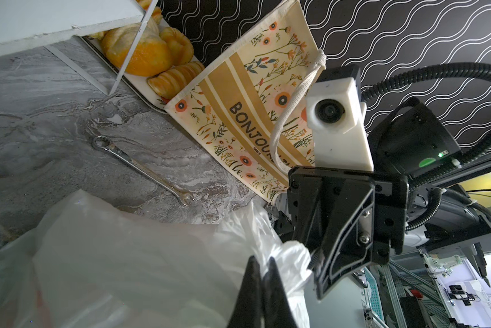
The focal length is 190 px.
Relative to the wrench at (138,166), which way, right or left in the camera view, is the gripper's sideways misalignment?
right
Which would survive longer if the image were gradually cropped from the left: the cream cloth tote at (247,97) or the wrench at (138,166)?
the cream cloth tote
